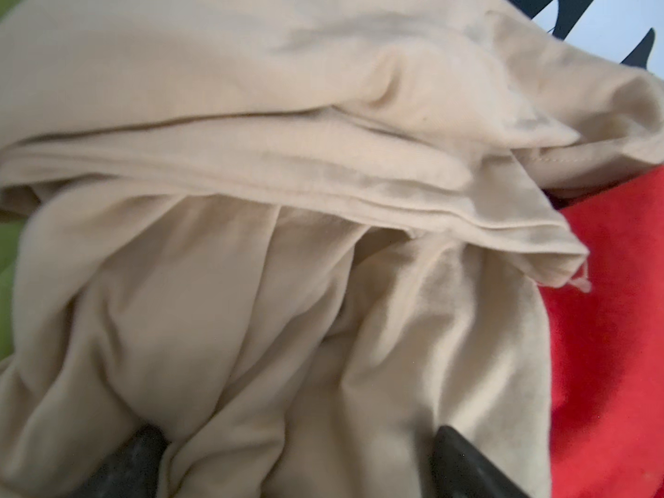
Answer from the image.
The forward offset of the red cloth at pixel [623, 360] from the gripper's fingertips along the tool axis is 0.8 inches.
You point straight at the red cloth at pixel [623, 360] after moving 4.5 inches to the right and 0.5 inches up.
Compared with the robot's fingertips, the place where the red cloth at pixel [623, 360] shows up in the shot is higher.
